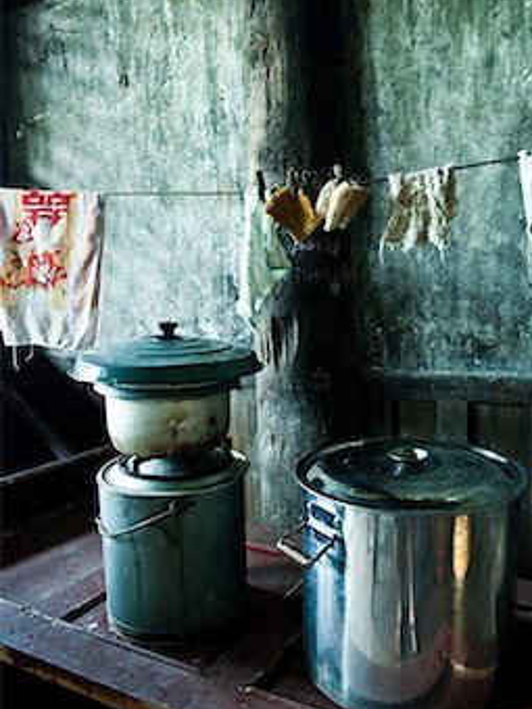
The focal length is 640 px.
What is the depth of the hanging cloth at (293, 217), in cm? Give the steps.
Edges: (273, 190), (315, 232)
Real span: about 26.8 cm
Apparent span = sqrt((315 - 273)^2 + (232 - 190)^2) = 59 px
Depth = focal length * real span / apparent span = 640 * 26.8 / 59 = 290.7 cm
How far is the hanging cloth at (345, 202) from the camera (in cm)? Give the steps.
Edges: (359, 182), (324, 230)
Real span: about 26.1 cm
Apparent span = sqrt((359 - 324)^2 + (230 - 182)^2) = 59 px
Depth = focal length * real span / apparent span = 640 * 26.1 / 59 = 283.1 cm
